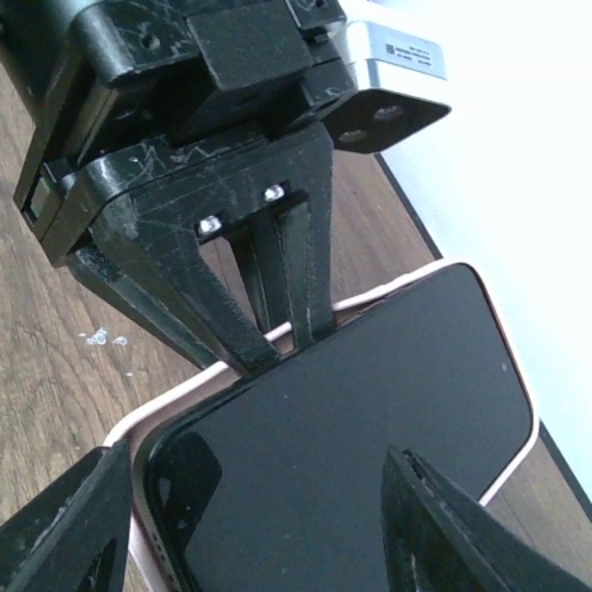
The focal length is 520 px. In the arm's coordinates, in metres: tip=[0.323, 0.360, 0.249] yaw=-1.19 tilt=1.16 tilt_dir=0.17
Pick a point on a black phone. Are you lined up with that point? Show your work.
Black phone: at (256, 492)
Where the gripper would land if lowered vertically: (223, 511)
Gap right in the image ≈ 0.008 m
Gap up in the image ≈ 0.006 m
Image right, in the arm's axes = (cos(yaw), sin(yaw)) = (cos(-1.19), sin(-1.19)) = (0.372, -0.928)
Image up, in the arm's axes = (-sin(yaw), cos(yaw)) = (0.928, 0.372)
Move = gap right · image right + gap up · image up = 0.008 · (0.372, -0.928) + 0.006 · (0.928, 0.372) = (0.009, -0.005) m
New position = tip + move = (0.323, 0.360) + (0.009, -0.005) = (0.332, 0.355) m
Length of the move = √(0.009² + (-0.005)²) = 0.010 m
Lined up (within 0.02 m)? 0.010 < 0.02, so yes
